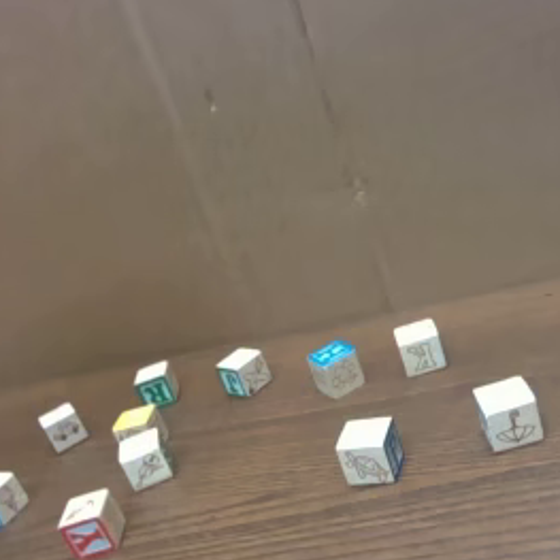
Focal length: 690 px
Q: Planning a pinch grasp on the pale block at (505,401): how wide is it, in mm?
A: 32
